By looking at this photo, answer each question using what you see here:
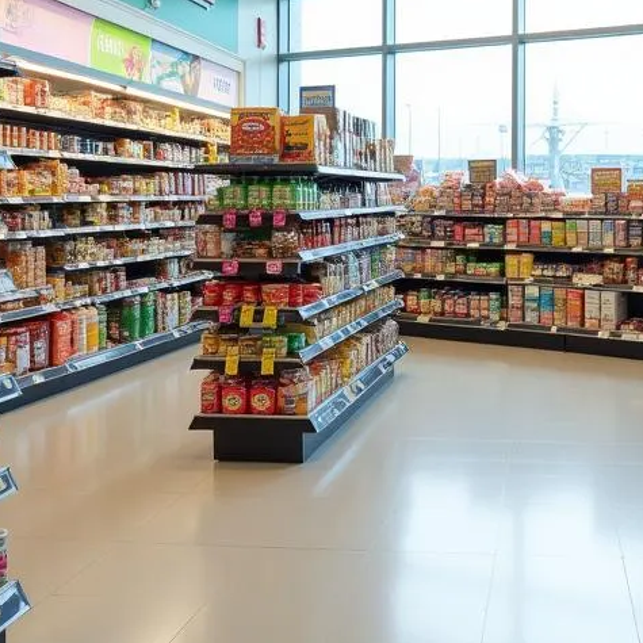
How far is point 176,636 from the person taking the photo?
122 inches

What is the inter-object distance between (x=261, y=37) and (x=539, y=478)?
8.27 m

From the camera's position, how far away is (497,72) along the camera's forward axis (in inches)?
382

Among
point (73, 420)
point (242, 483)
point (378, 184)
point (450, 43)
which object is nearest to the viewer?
point (242, 483)

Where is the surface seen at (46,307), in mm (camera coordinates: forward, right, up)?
(6671, -2077, 159)

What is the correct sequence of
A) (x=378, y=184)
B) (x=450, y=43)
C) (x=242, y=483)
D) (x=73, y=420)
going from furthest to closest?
(x=450, y=43), (x=378, y=184), (x=73, y=420), (x=242, y=483)

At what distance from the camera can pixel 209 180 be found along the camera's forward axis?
9540 mm

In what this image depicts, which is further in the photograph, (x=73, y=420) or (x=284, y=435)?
(x=73, y=420)

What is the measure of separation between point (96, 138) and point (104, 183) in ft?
2.43

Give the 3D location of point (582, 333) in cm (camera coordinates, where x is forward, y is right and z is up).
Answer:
(777, 265, -13)

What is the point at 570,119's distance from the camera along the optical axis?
9.39 metres

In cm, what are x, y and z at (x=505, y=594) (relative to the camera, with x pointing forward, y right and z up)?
(318, 73, -105)

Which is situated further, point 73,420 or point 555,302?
point 555,302

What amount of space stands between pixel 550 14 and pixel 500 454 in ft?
21.9

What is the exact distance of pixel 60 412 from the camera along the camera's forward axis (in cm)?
632

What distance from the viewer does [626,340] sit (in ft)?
24.7

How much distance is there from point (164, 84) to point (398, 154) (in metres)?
3.07

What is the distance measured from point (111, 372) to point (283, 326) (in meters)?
3.09

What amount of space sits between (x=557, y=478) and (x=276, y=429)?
5.42ft

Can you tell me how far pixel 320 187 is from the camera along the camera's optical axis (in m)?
5.65

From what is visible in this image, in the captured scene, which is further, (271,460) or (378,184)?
(378,184)

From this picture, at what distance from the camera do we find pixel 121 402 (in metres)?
6.51

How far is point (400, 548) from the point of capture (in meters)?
3.64
